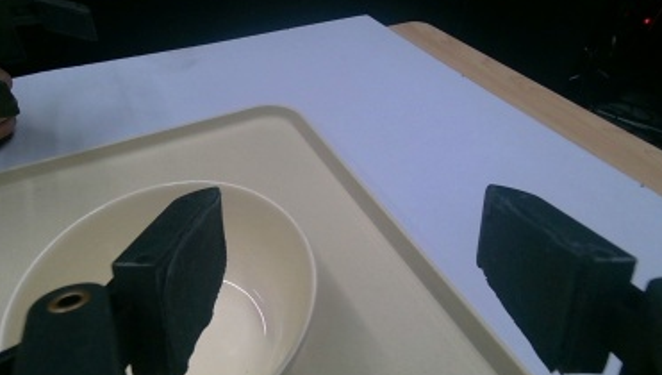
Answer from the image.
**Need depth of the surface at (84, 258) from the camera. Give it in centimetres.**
~18.0 cm

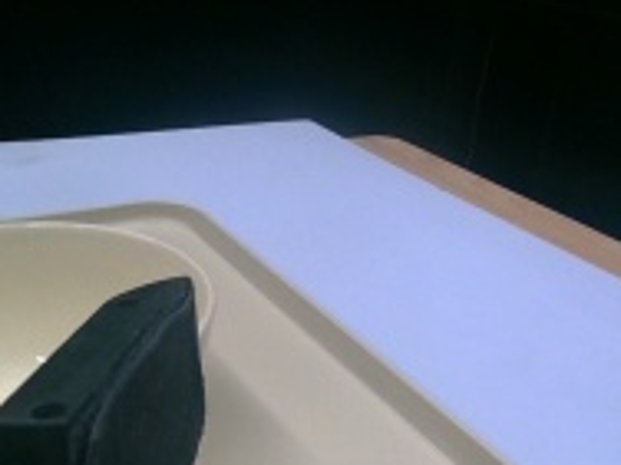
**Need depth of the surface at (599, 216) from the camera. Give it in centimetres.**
~157.2 cm

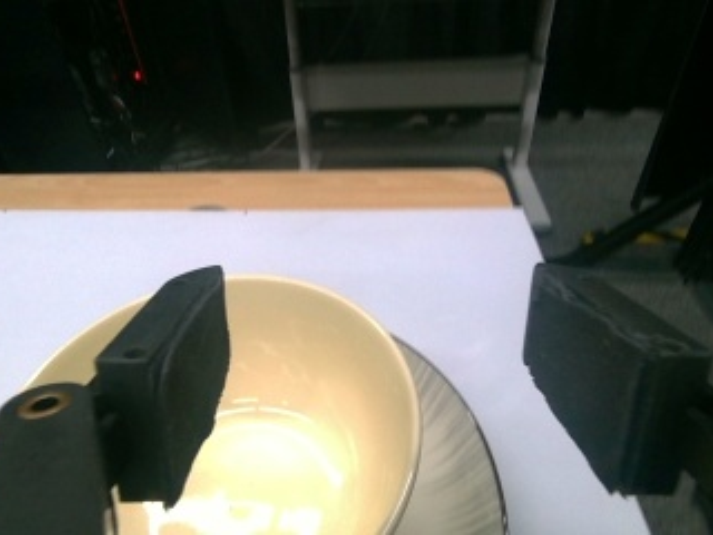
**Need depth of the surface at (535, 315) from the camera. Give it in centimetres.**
~9.5 cm

